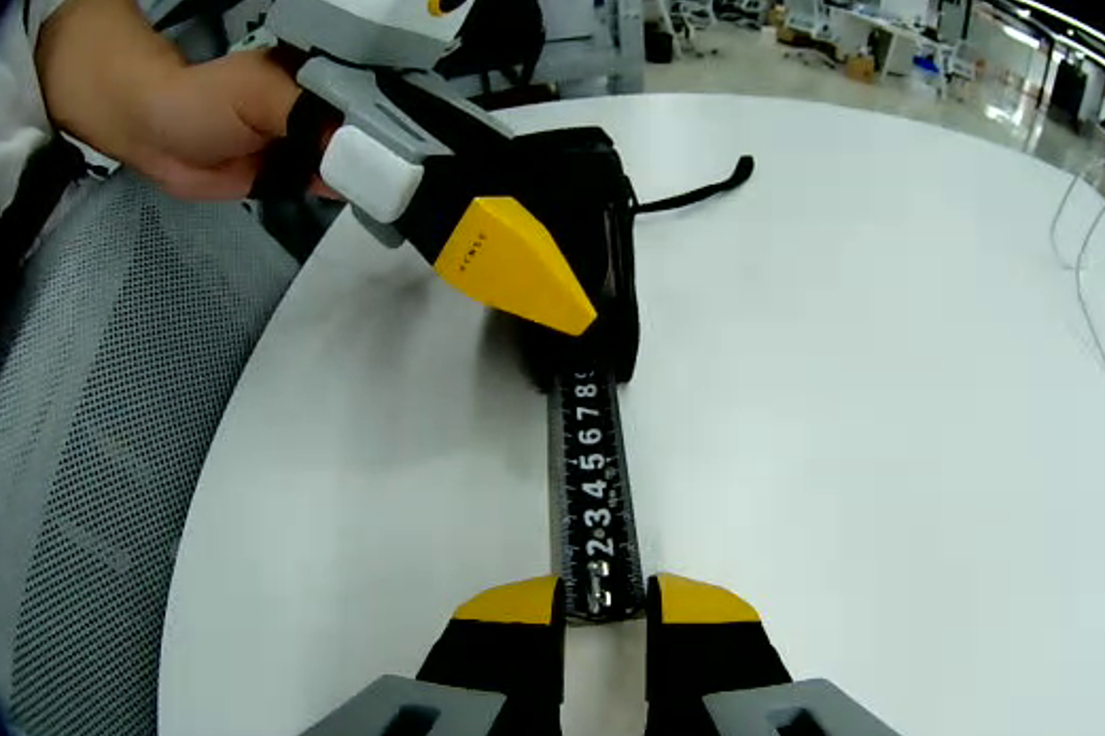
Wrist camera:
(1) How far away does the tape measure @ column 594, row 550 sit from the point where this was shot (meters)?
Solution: Maybe 0.114 meters.
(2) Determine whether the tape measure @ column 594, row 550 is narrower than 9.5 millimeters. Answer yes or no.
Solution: no
